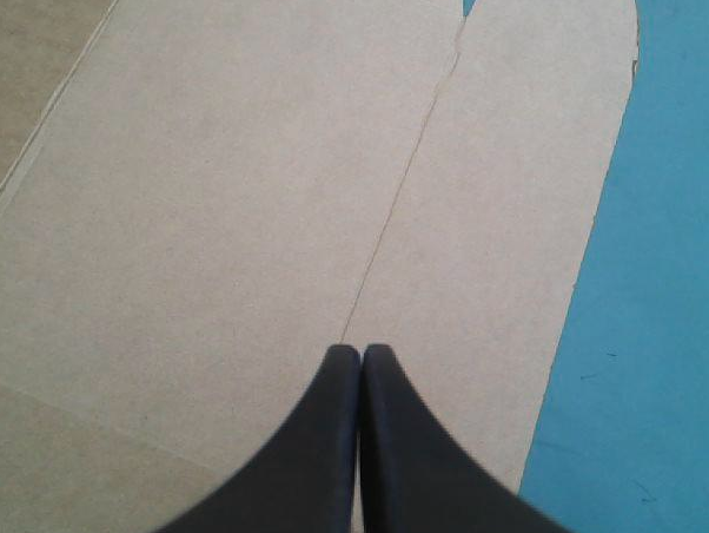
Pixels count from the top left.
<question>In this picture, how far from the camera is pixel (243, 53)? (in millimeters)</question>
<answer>approximately 318 mm</answer>
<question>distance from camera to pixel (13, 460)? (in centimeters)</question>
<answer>approximately 26.6 cm</answer>
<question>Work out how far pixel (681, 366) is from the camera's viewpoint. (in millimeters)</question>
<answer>approximately 286 mm</answer>
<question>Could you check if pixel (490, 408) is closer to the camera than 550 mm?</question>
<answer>yes</answer>
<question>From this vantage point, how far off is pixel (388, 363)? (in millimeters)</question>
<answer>approximately 110 mm</answer>
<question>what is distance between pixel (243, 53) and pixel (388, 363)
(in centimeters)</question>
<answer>approximately 25.8 cm</answer>
